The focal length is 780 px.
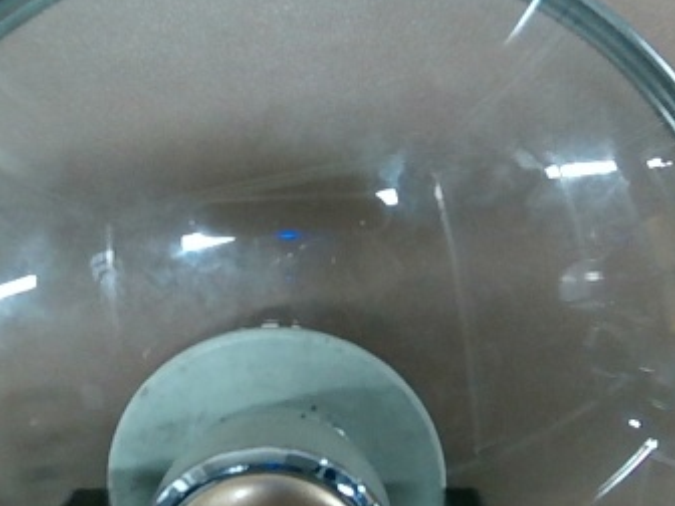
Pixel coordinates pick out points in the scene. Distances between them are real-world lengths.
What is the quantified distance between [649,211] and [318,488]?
0.107 metres

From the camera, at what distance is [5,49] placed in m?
0.171

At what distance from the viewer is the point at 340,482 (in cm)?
13.1

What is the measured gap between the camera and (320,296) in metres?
0.187

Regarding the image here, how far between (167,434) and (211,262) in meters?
0.045

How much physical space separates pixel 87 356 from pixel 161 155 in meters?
0.052

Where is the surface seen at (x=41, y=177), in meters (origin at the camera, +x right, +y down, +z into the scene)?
(-0.068, -0.017, 0.178)

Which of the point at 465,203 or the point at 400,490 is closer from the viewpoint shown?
the point at 400,490

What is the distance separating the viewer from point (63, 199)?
17.9 centimetres

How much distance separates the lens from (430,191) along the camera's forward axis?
0.183 metres

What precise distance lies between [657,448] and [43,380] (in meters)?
0.154

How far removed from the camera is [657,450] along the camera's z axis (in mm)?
199

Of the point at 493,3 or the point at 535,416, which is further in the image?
the point at 535,416

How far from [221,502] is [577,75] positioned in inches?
4.76

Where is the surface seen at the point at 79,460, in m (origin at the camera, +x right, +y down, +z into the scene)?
(-0.064, 0.051, 0.193)

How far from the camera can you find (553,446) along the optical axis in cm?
19.8

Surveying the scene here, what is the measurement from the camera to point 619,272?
0.189 meters

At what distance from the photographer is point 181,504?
130 mm

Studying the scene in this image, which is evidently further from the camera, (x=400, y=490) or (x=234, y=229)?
(x=234, y=229)

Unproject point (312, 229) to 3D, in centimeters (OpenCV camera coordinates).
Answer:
(-0.6, -0.6, 18.3)

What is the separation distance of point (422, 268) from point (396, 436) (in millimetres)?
45
